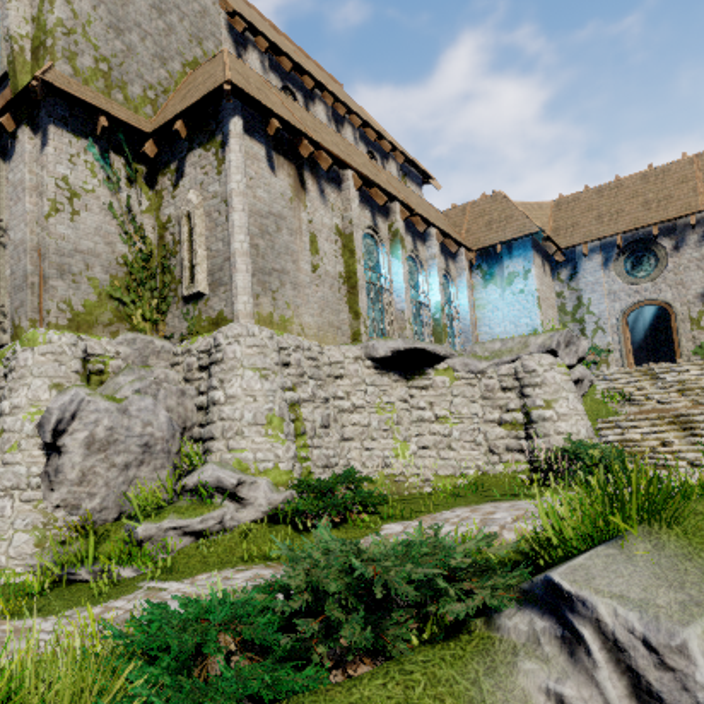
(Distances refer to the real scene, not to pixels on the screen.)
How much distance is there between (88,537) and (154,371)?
13.8 ft

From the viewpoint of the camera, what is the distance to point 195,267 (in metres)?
13.7

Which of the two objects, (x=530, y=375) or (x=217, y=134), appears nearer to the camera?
(x=217, y=134)

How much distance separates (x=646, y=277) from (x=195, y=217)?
65.0 feet

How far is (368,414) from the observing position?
14.9 m

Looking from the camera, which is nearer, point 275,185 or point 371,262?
point 275,185

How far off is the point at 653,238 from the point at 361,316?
1528 centimetres

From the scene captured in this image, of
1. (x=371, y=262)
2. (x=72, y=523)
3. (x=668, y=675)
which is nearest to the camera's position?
(x=668, y=675)

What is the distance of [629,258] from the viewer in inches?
1008

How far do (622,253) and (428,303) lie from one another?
1006 centimetres

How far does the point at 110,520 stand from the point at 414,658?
7946 mm

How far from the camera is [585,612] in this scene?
3.75m

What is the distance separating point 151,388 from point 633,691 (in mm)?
10131

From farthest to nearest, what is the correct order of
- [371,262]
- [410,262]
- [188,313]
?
[410,262], [371,262], [188,313]

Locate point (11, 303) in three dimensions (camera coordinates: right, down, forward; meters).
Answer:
(-8.26, -1.16, 12.69)

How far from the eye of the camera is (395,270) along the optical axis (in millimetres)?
19820

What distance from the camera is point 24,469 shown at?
9.72 metres

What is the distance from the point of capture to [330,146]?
695 inches

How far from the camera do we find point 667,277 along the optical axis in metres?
24.5

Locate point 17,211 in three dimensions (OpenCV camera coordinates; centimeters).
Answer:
(-808, -337, 1291)

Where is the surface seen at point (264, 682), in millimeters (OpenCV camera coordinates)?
(-690, 2581, 3979)

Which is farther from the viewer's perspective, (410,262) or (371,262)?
(410,262)

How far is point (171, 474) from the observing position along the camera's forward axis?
1084 cm
